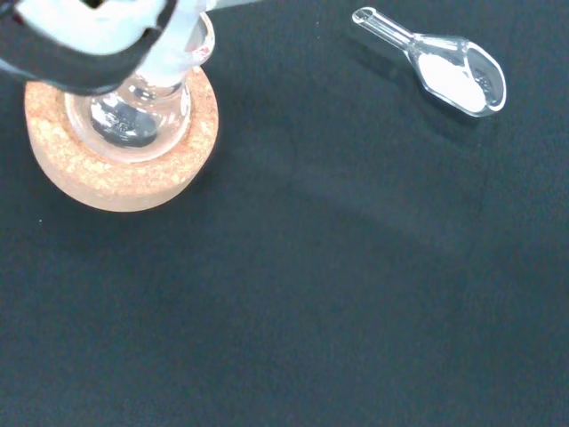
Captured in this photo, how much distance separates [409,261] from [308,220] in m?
0.063

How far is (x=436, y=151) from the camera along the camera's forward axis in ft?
1.063

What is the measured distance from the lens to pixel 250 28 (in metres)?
0.295

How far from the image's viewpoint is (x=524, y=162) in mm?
348

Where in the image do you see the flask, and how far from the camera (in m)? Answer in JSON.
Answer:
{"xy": [134, 116], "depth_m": 0.219}

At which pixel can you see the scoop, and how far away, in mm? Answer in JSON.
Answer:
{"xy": [455, 72], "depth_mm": 329}

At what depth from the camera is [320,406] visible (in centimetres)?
26.3

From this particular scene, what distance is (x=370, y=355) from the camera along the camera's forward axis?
0.279 meters

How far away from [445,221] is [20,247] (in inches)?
8.70

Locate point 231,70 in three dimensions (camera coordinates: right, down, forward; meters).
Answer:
(-0.029, -0.075, 0.285)

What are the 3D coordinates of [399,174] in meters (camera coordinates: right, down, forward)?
(0.064, -0.023, 0.311)

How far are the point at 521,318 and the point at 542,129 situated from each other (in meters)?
0.128

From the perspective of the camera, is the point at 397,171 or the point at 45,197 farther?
the point at 397,171

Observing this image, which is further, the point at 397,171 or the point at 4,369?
the point at 397,171

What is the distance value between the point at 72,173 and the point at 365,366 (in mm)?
167

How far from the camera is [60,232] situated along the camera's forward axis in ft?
0.777

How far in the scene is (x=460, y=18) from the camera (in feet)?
1.166

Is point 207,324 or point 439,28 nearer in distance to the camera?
point 207,324

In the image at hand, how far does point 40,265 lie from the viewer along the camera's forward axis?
0.758 feet
